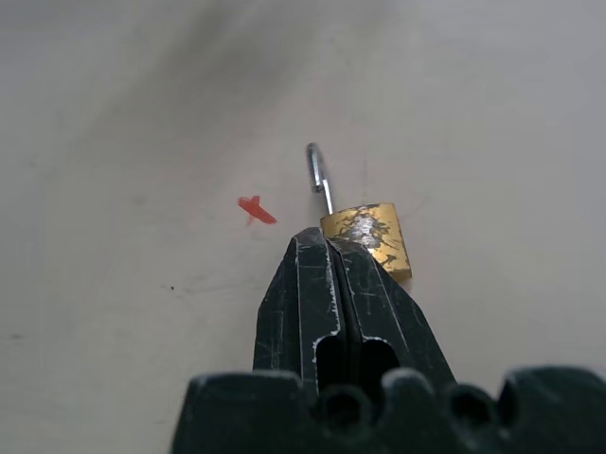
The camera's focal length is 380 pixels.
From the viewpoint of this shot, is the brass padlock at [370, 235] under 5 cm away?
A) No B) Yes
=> A)
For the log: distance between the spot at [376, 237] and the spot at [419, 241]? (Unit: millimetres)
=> 24 mm
